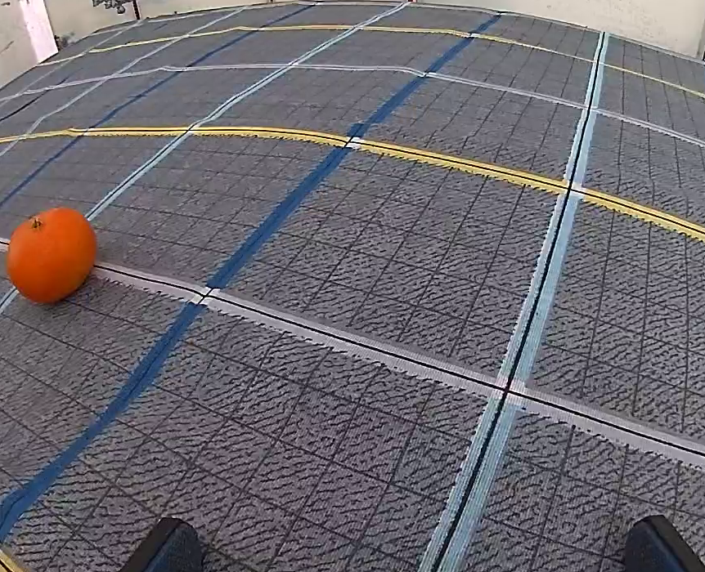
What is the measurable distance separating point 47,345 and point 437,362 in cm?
14.2

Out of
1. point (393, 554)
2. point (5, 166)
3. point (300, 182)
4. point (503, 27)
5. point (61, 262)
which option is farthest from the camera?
point (503, 27)

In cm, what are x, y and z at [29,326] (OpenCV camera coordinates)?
(-13.1, 1.0, 17.4)

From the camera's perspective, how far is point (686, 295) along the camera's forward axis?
151 mm

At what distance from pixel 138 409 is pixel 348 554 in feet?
0.252

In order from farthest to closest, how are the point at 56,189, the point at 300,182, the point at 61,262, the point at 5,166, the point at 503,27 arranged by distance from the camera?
the point at 503,27
the point at 5,166
the point at 56,189
the point at 300,182
the point at 61,262

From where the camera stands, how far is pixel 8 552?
0.106m

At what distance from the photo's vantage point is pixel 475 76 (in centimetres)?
30.0

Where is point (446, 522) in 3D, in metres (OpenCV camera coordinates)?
(0.021, 0.054, 0.105)

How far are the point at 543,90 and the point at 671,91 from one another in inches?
4.61

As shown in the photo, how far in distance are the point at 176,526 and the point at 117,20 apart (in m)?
1.680

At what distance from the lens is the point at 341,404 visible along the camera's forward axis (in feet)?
0.436

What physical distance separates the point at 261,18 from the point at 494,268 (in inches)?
18.04

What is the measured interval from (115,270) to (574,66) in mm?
324

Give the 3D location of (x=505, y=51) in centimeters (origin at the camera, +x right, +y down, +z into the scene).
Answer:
(10.8, -18.4, 34.2)

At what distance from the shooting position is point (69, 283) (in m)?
0.172

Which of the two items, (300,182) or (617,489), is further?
(300,182)

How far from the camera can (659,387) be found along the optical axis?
4.93 inches

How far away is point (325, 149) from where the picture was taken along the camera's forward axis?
237 millimetres

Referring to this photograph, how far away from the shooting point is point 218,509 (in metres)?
0.113

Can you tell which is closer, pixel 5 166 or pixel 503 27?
pixel 5 166

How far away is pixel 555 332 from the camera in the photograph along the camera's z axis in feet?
0.473

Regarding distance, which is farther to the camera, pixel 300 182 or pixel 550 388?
pixel 300 182
